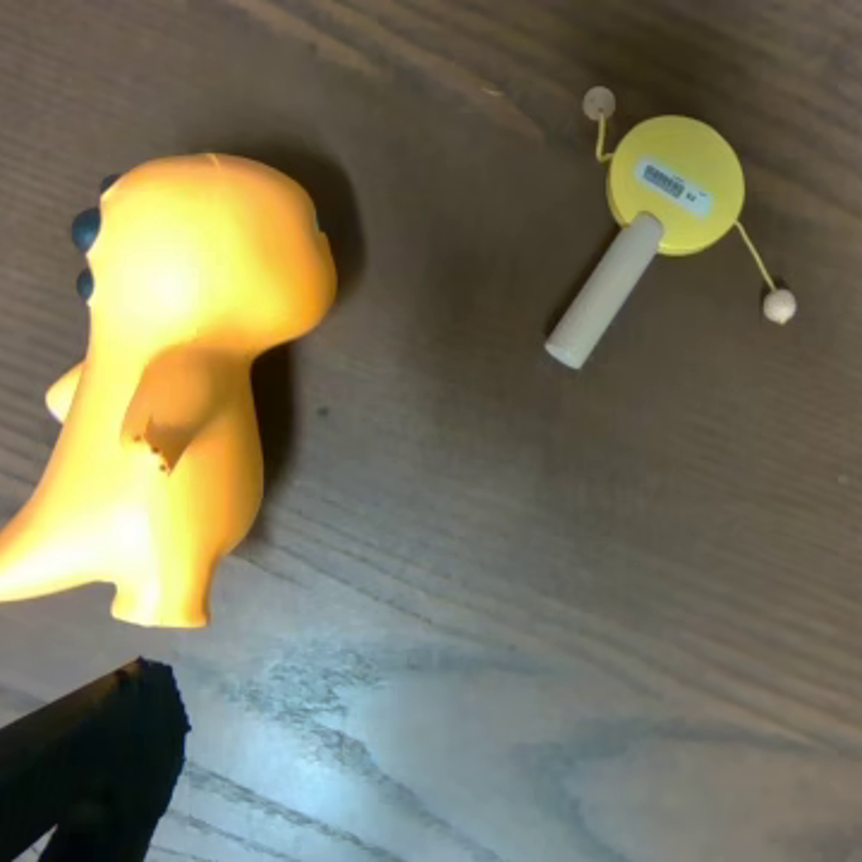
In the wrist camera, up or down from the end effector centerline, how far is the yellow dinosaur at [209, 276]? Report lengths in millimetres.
up 17
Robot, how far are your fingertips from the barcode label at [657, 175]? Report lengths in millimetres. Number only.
224
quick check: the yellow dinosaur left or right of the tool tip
left
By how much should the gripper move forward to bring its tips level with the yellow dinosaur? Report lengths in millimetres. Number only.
140
